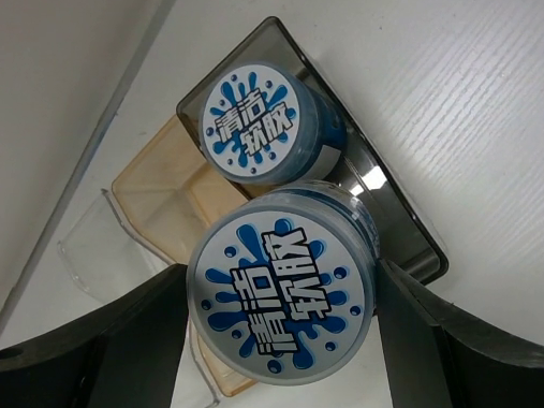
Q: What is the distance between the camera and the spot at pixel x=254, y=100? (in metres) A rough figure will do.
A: 0.22
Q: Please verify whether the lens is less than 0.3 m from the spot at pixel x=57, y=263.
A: Nope.
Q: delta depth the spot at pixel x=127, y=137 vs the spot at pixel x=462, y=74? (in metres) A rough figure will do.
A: 0.13
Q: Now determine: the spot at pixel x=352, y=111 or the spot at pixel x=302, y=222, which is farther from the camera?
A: spot at pixel x=352, y=111
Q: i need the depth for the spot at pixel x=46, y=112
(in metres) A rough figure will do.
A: 0.36
